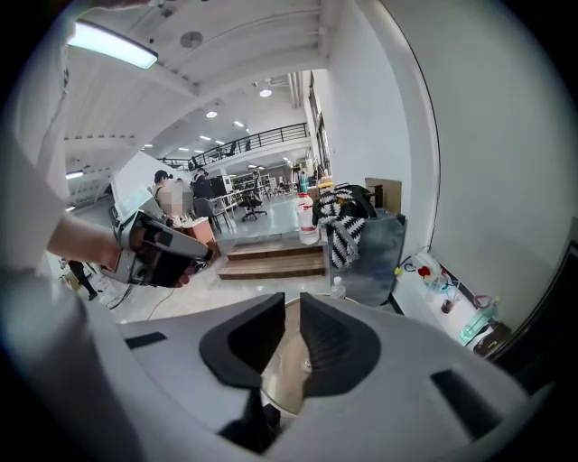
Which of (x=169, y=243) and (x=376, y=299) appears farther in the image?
(x=376, y=299)

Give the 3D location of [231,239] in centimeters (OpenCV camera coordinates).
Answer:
(-111.5, 20.6, 242.6)

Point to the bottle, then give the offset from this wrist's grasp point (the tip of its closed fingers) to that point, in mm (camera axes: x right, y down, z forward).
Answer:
[338,287], offset (212, 205, 448)

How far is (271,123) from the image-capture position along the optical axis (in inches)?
218.22

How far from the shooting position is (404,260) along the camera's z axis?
0.80 m

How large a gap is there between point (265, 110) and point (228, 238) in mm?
6271

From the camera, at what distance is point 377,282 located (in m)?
0.89

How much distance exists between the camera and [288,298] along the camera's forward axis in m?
1.31

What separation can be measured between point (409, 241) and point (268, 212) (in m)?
3.44

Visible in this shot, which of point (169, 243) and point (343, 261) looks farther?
point (343, 261)

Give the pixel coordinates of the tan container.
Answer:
(287, 361)

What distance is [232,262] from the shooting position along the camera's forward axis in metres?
1.98

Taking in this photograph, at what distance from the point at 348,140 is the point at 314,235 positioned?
52.71 inches

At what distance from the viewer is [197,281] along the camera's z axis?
180.1 cm

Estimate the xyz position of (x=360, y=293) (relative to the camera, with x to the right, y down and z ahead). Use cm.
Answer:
(54.0, 50.8, 93.7)

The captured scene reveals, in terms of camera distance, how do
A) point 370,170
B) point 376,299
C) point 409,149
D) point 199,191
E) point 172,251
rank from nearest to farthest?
1. point 172,251
2. point 409,149
3. point 376,299
4. point 370,170
5. point 199,191

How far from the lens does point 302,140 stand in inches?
230.37

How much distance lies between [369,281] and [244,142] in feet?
24.78

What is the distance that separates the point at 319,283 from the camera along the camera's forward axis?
142.1 centimetres
